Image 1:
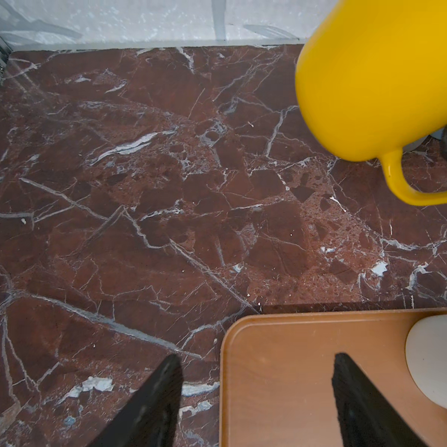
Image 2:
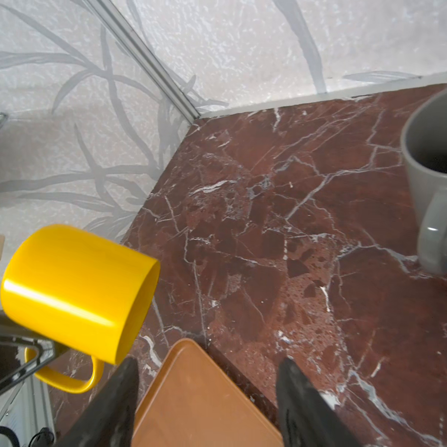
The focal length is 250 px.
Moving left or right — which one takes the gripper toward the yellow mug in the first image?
right
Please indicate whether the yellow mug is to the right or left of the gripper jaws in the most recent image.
left
